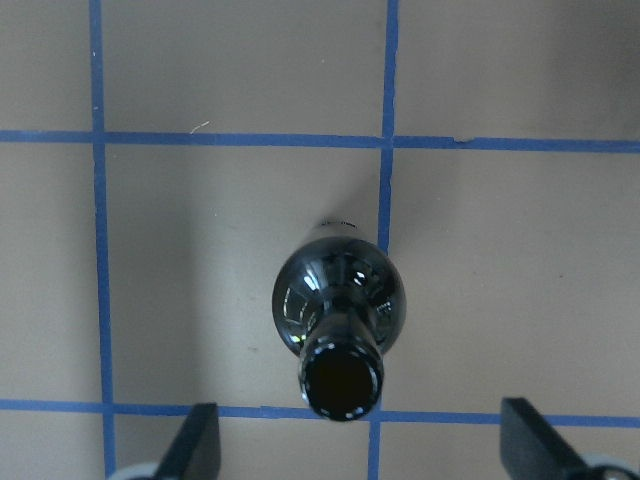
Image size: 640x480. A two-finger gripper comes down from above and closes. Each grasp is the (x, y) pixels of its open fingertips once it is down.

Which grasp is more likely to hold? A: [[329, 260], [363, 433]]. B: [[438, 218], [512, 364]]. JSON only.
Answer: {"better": "A", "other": "misses"}

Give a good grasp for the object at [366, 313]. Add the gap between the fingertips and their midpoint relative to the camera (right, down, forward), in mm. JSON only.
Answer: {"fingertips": [[281, 362], [400, 340]], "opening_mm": 50, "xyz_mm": [6, 47, 191]}

